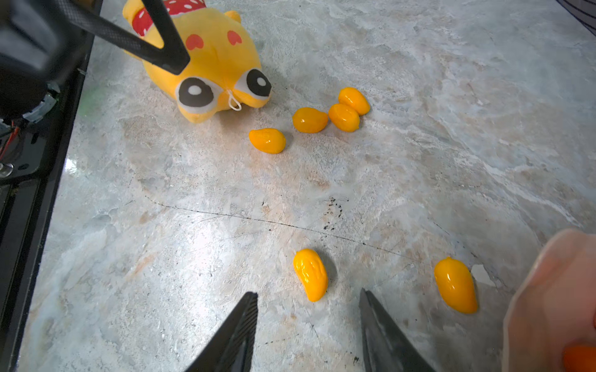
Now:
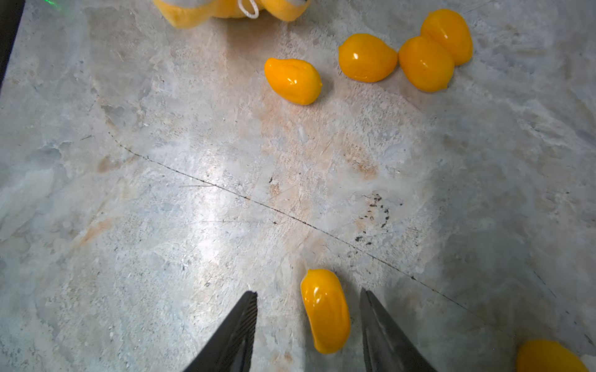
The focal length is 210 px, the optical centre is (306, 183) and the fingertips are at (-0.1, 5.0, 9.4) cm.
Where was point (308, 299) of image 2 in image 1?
[298, 267]
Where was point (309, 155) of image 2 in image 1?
[285, 183]
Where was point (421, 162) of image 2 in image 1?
[355, 173]
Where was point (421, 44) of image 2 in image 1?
[338, 108]
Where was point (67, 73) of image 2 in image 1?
[110, 162]
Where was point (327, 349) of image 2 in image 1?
[316, 297]
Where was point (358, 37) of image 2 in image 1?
[302, 110]
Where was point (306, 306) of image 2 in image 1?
[298, 276]
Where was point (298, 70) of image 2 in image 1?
[269, 134]
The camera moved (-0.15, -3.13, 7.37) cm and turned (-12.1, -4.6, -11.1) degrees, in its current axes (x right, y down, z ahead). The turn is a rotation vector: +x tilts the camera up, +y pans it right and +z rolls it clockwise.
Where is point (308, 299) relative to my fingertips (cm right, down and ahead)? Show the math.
In image 1: (298, 267)
Lens distortion: small
Without the rotation = (298, 267) rotated by (12.1, 4.6, 11.1) degrees = (304, 218)
Parallax in y = 218 − 299 = -81 px
Pixels from centre = 218 − 183 = 35 px
Depth = (focal length × move down − pixels from centre × move ahead) / parallax = (210 × (-3.13) − 35 × 7.37) / (-81) = (-657.3 − 257.95) / (-81) = -915.25 / (-81) = 11.3 cm
Right of the camera ≈ 0.1 cm
Down from the camera ≈ 5.9 cm
Offset = (right, down, depth) − fingertips = (0.1, 5.9, 11.3) − (-0.1, 5.0, 9.4) = (0.2, 0.9, 1.9) cm
Would closing now pinch that exact spot? maybe
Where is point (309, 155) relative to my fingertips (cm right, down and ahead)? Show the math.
In image 1: (285, 183)
Lens distortion: small, but non-square pixels can throw off triangulation
Depth ≈ 14.4 cm
Right of the camera = (x − centre x) × depth / focal length = (309 − 306) × 14.4 / 210 = 0.2 cm
Down from the camera = (y − centre y) × depth / focal length = (155 − 183) × 14.4 / 210 = -1.9 cm
Offset = (right, down, depth) − fingertips = (0.2, -1.9, 14.4) − (-0.1, 5.0, 9.4) = (0.3, -6.9, 5.0) cm
Would closing now pinch that exact spot? no
